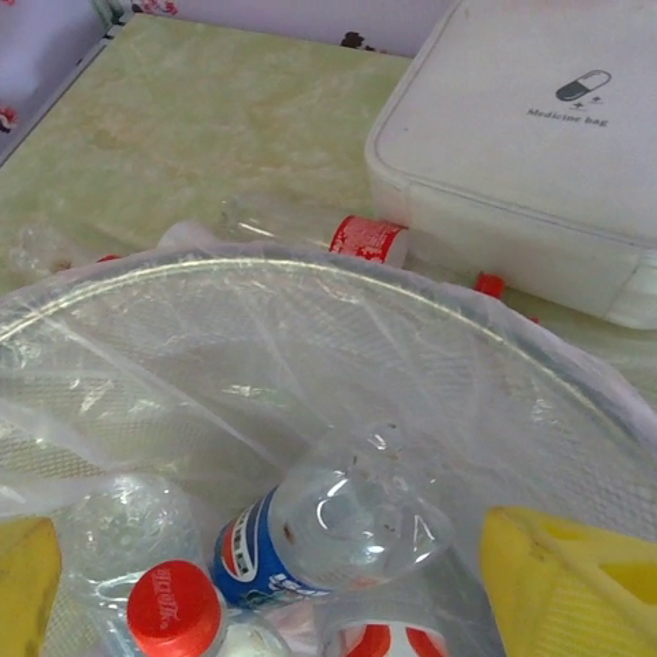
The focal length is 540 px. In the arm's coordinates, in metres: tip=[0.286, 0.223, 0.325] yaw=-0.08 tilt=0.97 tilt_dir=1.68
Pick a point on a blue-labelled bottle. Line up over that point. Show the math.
Blue-labelled bottle: pixel (344, 527)
Going straight down, the gripper lands at: (360, 586)
Error right in the image: about -0.003 m
Error up in the image: about 0.021 m
Image right, in the arm's axes = (cos(yaw), sin(yaw)) = (cos(-0.08), sin(-0.08)) = (0.997, -0.080)
Image up, in the arm's axes = (-sin(yaw), cos(yaw)) = (0.080, 0.997)
Move = error right * image right + error up * image up = -0.003 * (0.997, -0.080) + 0.021 * (0.080, 0.997) = (-0.001, 0.021) m
Target = tip + move = (0.286, 0.223) + (-0.001, 0.021) = (0.285, 0.244) m
Length of the move = sqrt((-0.001)^2 + 0.021^2) = 0.021 m
Lined up to begin with (within 0.02 m)? 0.021 >= 0.02, so no
